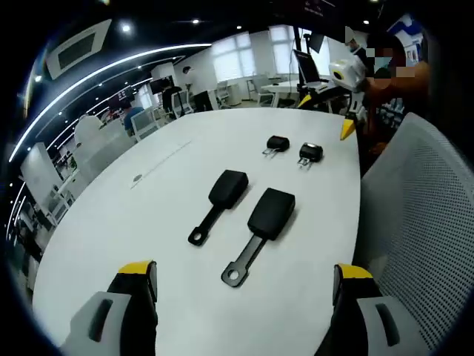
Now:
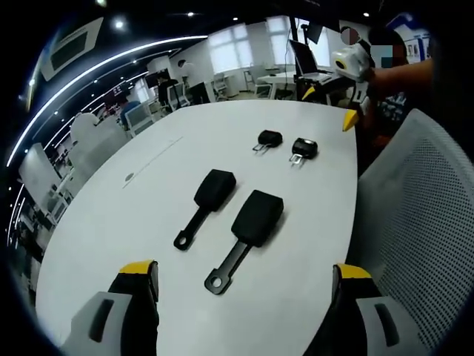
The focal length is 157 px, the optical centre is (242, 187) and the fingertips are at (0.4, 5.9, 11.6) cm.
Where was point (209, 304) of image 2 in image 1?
[225, 297]
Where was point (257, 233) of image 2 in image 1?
[273, 227]
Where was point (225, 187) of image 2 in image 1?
[238, 186]
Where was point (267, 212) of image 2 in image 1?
[281, 208]
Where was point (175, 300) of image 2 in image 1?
[191, 293]
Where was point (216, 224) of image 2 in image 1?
[230, 221]
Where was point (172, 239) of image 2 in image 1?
[186, 236]
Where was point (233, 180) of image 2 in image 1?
[246, 180]
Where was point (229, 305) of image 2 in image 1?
[245, 299]
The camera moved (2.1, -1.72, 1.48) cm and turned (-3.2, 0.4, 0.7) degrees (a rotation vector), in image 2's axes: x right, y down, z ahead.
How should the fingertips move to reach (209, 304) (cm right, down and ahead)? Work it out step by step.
Match in image 1: (225, 297)
Lens distortion: too large to triangulate
Estimated depth ≈ 15.5 cm
Right of the camera ≈ -4.2 cm
Down from the camera ≈ 14.7 cm
From the fingertips = (right, down, depth) − fingertips = (-4.2, 14.7, 15.5) − (0.4, 5.9, 11.6) = (-4.6, 8.8, 3.9) cm
If I closed now, would that point be between the fingertips? no
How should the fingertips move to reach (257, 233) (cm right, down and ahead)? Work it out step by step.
Match in image 1: (273, 227)
Lens distortion: small
With the camera's turn undone = (273, 227) rotated by (3.2, -0.4, -0.7) degrees = (272, 217)
Shift in y = 217 − 233 = -16 px
Pixels from centre = 217 − 187 = 30 px
Depth = (focal length × move down − pixels from centre × move ahead) / shift = (157 × (-1.72) − 30 × 1.48) / (-16) = (-270.04 − 44.4) / (-16) = -314.44 / (-16) = 19.7 cm
Right of the camera ≈ 1.9 cm
Down from the camera ≈ 5.9 cm
From the fingertips = (right, down, depth) − fingertips = (1.9, 5.9, 19.7) − (0.4, 5.9, 11.6) = (1.5, 0.0, 8.1) cm
If I closed now, would that point be between the fingertips? no
